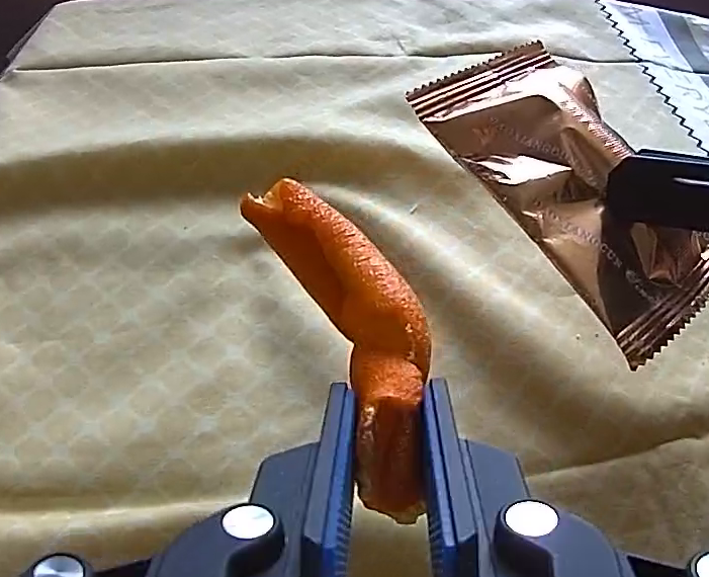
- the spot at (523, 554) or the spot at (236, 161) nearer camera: the spot at (523, 554)
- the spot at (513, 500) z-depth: 9.0 cm
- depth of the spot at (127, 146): 23.1 cm
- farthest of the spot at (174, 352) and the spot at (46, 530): the spot at (174, 352)
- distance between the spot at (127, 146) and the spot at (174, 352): 9.5 cm
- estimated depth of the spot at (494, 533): 8.2 cm
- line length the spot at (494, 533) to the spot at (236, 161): 18.7 cm
